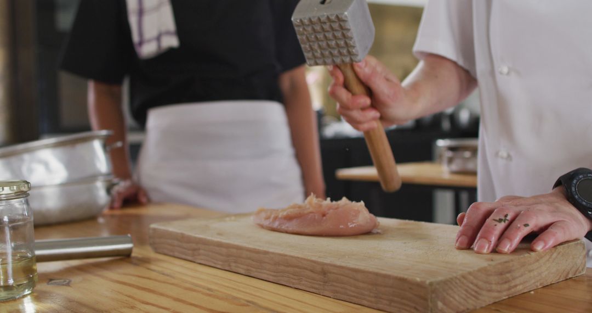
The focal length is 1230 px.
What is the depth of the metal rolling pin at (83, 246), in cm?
146.8
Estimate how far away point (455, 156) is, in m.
2.735
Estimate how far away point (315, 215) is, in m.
1.465
